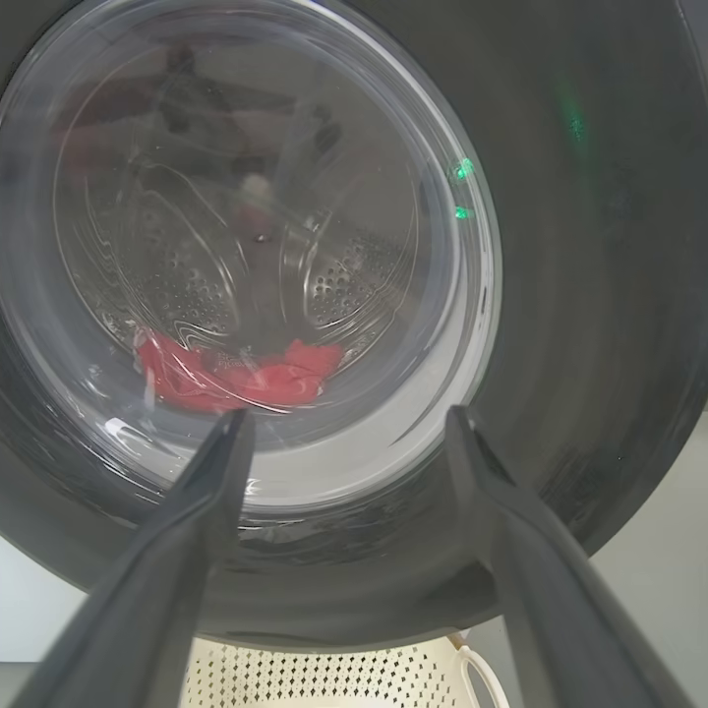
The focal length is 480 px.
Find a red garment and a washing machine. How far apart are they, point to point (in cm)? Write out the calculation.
Red garment: pixel (284, 382), depth ≈ 42.7 cm
Washing machine: pixel (136, 214), depth ≈ 34.8 cm
Offset across the image ≈ 15.8 cm
Depth offset = 42.7 - 34.8 = 7.9 cm
Straight-line distance = √(offset across the image² + depth offset²) = √(15.8² + 7.9²) = 17.7 cm
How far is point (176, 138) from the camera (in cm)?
32.2
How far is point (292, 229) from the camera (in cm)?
37.1
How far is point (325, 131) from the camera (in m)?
0.326
